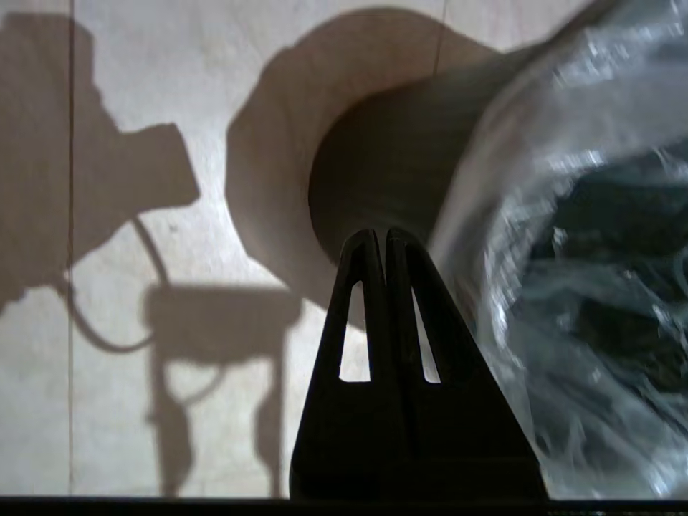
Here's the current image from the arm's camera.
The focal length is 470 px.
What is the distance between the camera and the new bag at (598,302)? 12.5 inches
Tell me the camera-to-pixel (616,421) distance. 10.8 inches
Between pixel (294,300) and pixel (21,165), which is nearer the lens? pixel (21,165)
